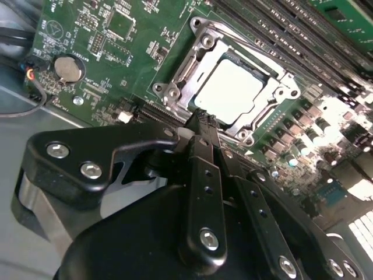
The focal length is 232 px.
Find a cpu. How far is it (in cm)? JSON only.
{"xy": [228, 89], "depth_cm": 17.7}
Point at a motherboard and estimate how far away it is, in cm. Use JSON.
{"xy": [125, 52], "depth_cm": 17.3}
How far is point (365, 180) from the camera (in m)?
0.20
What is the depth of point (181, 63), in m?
0.17
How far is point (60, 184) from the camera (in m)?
0.07
